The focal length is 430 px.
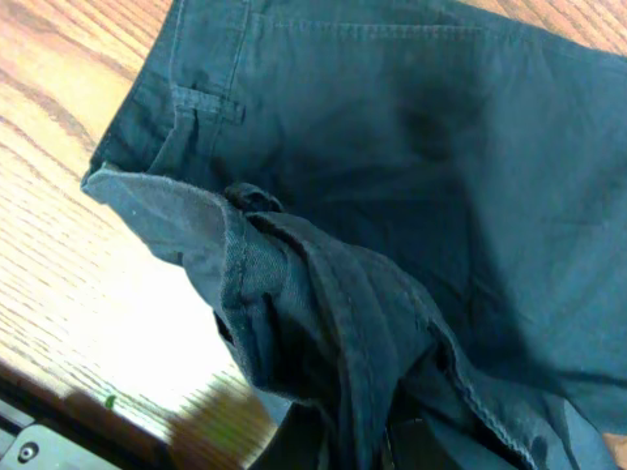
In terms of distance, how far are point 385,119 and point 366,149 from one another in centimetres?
2.5

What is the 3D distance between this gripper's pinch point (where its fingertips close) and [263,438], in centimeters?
21.6

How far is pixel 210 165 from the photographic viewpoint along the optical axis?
29.1 centimetres

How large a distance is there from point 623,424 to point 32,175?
0.442 m

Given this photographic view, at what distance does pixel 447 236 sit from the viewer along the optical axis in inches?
11.48

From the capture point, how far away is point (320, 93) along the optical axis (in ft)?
0.959

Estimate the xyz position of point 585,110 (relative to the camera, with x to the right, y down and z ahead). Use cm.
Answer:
(20.3, -9.3, 29.6)

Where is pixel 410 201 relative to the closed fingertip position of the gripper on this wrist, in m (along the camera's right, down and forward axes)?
(0.060, -0.057, 0.198)

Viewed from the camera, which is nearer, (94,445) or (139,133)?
(94,445)

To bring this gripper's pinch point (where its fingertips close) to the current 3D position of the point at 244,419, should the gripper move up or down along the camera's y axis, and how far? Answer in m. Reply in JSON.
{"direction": "down", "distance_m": 0.087}

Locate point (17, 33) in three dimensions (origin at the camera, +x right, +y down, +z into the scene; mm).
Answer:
(-189, -129, 290)

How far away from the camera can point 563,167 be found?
0.965 ft

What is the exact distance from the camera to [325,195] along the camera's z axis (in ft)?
0.956

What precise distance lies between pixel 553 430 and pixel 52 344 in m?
0.333

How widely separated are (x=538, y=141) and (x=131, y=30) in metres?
0.292

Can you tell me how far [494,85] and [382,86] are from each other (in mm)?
83

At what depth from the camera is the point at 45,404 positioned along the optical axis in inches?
10.92

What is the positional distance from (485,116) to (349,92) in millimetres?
99

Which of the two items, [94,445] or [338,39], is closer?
[94,445]

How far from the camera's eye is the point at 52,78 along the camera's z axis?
28.9 centimetres

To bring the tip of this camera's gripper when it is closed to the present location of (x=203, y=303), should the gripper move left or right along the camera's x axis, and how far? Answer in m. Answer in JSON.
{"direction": "left", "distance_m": 0.080}

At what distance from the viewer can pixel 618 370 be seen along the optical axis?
0.946 ft

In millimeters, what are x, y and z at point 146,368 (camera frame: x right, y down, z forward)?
(-106, 86, 282)

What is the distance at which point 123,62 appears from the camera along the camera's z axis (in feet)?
0.956
